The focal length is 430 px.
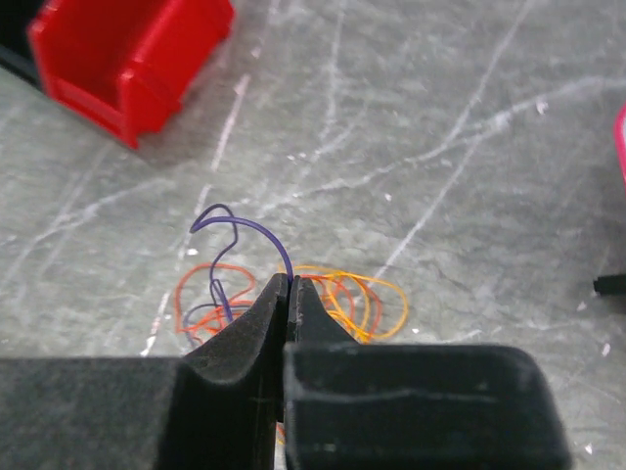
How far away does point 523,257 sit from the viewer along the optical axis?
1.041ft

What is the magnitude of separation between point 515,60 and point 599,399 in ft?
0.873

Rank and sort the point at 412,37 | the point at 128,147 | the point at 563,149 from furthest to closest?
the point at 128,147 > the point at 412,37 > the point at 563,149

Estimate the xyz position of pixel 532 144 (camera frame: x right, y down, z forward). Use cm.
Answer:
(17.3, -7.1, 33.3)

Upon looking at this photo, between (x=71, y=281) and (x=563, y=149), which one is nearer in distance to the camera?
(x=563, y=149)

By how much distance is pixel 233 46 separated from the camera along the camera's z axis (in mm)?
415

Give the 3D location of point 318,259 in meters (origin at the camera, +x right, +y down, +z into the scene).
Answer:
(0.004, 0.021, 0.351)

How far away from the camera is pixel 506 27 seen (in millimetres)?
358

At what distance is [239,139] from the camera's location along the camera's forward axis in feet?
1.286

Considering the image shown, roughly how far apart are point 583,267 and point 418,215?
4.85 inches

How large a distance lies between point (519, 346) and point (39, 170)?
47.7cm

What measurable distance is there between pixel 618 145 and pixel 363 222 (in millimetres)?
191

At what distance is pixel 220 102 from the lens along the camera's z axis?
40.5cm

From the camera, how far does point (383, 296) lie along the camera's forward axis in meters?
0.334

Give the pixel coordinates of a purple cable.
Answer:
[235,223]

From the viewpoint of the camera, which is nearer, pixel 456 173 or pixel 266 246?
pixel 456 173

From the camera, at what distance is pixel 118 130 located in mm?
388

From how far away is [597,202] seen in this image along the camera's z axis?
31.4 cm
